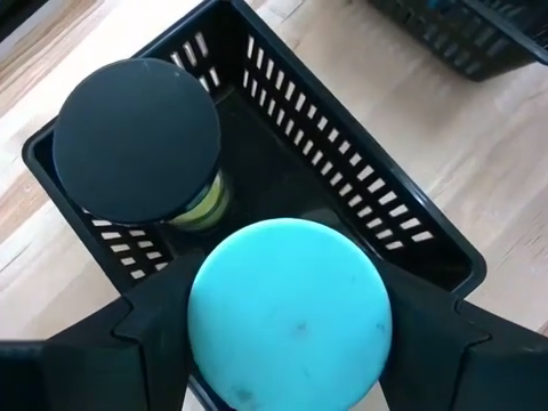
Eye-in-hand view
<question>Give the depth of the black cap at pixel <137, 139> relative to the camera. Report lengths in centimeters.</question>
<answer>9.4</answer>
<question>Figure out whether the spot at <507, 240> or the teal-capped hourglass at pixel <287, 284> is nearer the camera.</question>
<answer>teal-capped hourglass at pixel <287, 284></answer>
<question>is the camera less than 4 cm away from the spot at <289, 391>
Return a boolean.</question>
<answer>false</answer>
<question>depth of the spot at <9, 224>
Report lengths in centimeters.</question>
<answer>19.1</answer>
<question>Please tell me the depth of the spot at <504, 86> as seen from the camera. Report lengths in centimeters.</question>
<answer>20.8</answer>
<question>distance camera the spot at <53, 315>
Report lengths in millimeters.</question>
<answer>185</answer>
